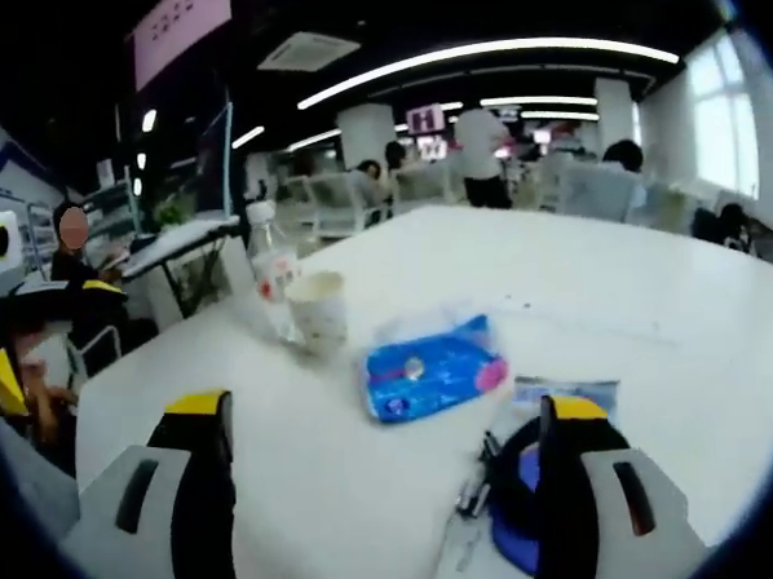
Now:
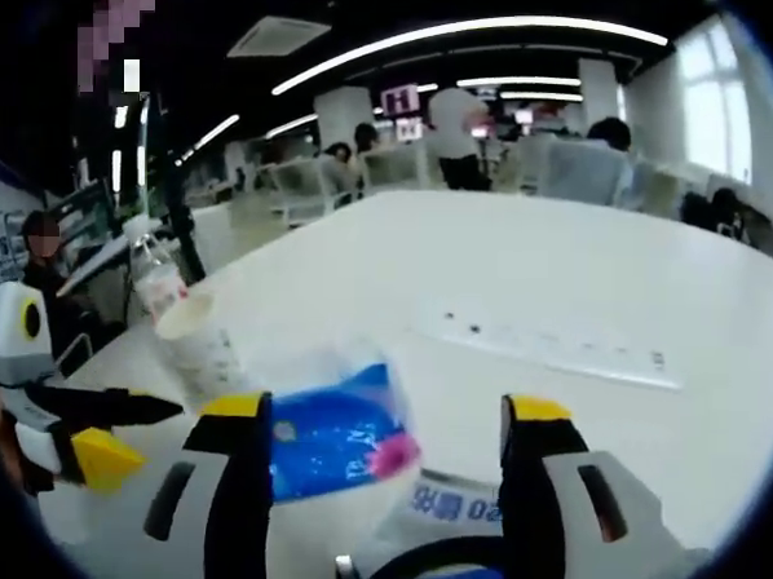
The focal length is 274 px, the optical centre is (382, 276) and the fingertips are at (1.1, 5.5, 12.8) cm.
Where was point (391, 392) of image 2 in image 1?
[489, 334]
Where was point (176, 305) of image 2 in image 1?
[296, 281]
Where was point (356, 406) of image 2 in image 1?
[463, 345]
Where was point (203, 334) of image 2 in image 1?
[336, 299]
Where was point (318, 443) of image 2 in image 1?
[443, 369]
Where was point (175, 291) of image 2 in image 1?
[293, 269]
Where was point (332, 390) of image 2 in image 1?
[449, 335]
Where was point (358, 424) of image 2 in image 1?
[467, 357]
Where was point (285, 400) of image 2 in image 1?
[411, 343]
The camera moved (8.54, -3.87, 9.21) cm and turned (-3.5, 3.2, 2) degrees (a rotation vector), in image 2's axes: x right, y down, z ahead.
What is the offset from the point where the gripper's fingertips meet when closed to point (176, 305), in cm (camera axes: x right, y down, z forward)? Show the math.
Same point in image 1: (296, 281)
Lens distortion: too large to triangulate
Depth ≈ 21.6 cm
Right of the camera ≈ -20.7 cm
Down from the camera ≈ 2.9 cm
Offset = (right, down, depth) − fingertips = (-20.7, 2.9, 21.6) − (1.1, 5.5, 12.8) = (-21.8, -2.6, 8.8) cm
Between the fingers? no
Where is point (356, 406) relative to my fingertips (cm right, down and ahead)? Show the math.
Same point in image 1: (463, 345)
Lens distortion: too large to triangulate
Depth ≈ 17.0 cm
Right of the camera ≈ -1.8 cm
Down from the camera ≈ 8.8 cm
Offset = (right, down, depth) − fingertips = (-1.8, 8.8, 17.0) − (1.1, 5.5, 12.8) = (-2.9, 3.3, 4.2) cm
Between the fingers? no
